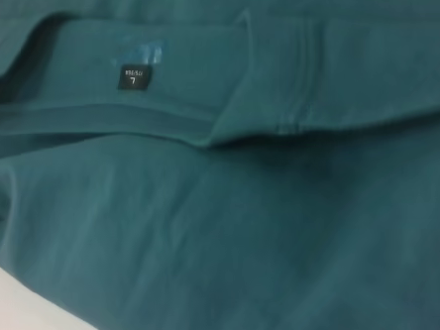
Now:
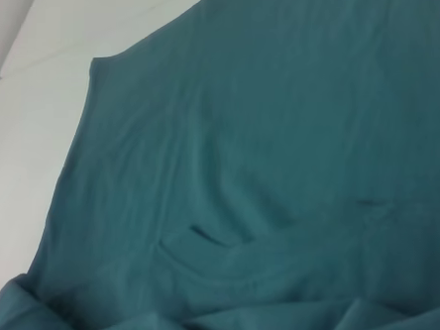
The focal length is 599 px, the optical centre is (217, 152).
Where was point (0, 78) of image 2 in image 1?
out of view
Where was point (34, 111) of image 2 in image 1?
out of view
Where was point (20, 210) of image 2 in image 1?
out of view
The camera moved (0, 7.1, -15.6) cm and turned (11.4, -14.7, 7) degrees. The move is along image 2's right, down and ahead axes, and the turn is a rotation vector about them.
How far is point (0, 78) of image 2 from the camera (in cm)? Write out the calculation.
Match in image 1: out of view, so can't triangulate
Estimated depth ≈ 98.6 cm
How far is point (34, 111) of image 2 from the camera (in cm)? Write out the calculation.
Match in image 1: out of view, so can't triangulate
Estimated depth ≈ 80.9 cm
